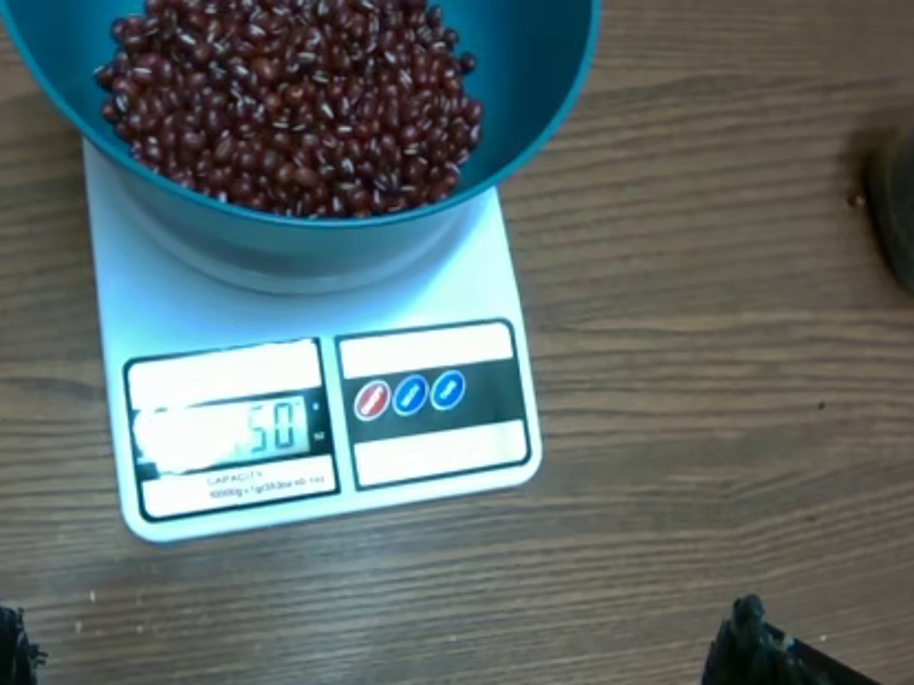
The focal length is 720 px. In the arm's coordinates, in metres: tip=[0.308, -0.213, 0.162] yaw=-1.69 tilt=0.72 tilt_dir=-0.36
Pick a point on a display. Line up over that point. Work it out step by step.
Display: at (254, 430)
Where the gripper would land: (281, 599)
Error right in the image ≈ -0.013 m
Error up in the image ≈ 0.058 m
Image right, in the arm's axes = (cos(yaw), sin(yaw)) = (cos(-1.69), sin(-1.69)) = (-0.119, -0.993)
Image up, in the arm's axes = (-sin(yaw), cos(yaw)) = (0.993, -0.119)
Move = error right × image right + error up × image up = -0.013 × (-0.119, -0.993) + 0.058 × (0.993, -0.119) = (0.059, 0.006) m
Target = tip + move = (0.308, -0.213) + (0.059, 0.006) = (0.367, -0.207) m
Distance to move = √(0.059² + 0.006²) = 0.059 m
Lined up already (within 0.02 m)? 0.059 ≥ 0.02, so no
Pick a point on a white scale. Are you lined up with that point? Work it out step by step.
White scale: at (313, 406)
Where the gripper would land: (281, 599)
Error right in the image ≈ 0.007 m
Error up in the image ≈ 0.067 m
Image right, in the arm's axes = (cos(yaw), sin(yaw)) = (cos(-1.69), sin(-1.69)) = (-0.119, -0.993)
Image up, in the arm's axes = (-sin(yaw), cos(yaw)) = (0.993, -0.119)
Move = error right × image right + error up × image up = 0.007 × (-0.119, -0.993) + 0.067 × (0.993, -0.119) = (0.066, -0.015) m
Target = tip + move = (0.308, -0.213) + (0.066, -0.015) = (0.374, -0.228) m
Distance to move = √(0.066² + (-0.015)²) = 0.068 m
Lined up (within 0.02 m)? 0.068 ≥ 0.02, so no
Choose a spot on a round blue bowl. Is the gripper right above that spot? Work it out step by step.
Round blue bowl: at (534, 40)
Where the gripper would land: (281, 599)
Error right in the image ≈ 0.067 m
Error up in the image ≈ 0.178 m
Image right, in the arm's axes = (cos(yaw), sin(yaw)) = (cos(-1.69), sin(-1.69)) = (-0.119, -0.993)
Image up, in the arm's axes = (-sin(yaw), cos(yaw)) = (0.993, -0.119)
Move = error right × image right + error up × image up = 0.067 × (-0.119, -0.993) + 0.178 × (0.993, -0.119) = (0.169, -0.088) m
Target = tip + move = (0.308, -0.213) + (0.169, -0.088) = (0.477, -0.301) m
Distance to move = √(0.169² + (-0.088)²) = 0.191 m
Lined up (within 0.02 m)? 0.191 ≥ 0.02, so no
